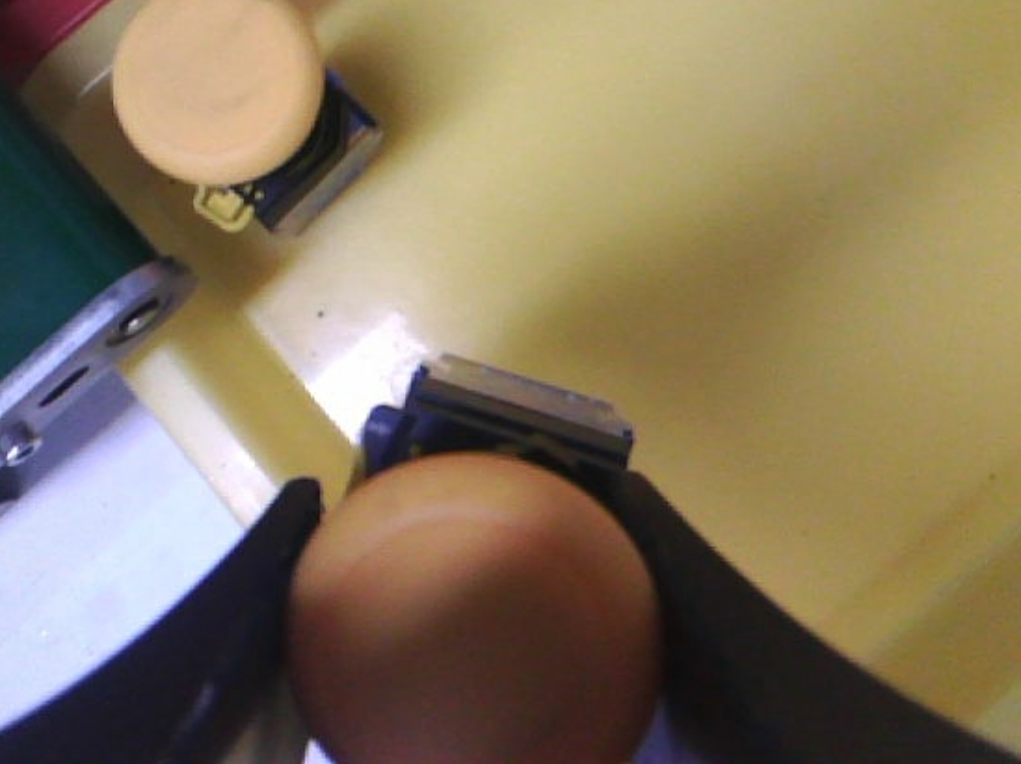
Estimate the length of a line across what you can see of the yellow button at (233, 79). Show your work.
Physical span ~ 3.8 cm
Opposite edges: (114, 79), (322, 79)
Span in the image = 322 - 114 = 208 px
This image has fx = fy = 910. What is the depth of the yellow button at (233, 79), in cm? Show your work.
Depth = focal length * physical span / span in the image = 910 * 3.8 / 208 = 16.6 cm
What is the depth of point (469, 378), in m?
0.117
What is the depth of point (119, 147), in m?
0.215
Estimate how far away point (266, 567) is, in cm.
9.0
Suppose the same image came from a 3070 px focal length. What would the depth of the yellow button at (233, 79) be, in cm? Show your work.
Depth = focal length * physical span / span in the image = 3070 * 3.8 / 208 = 56.1 cm
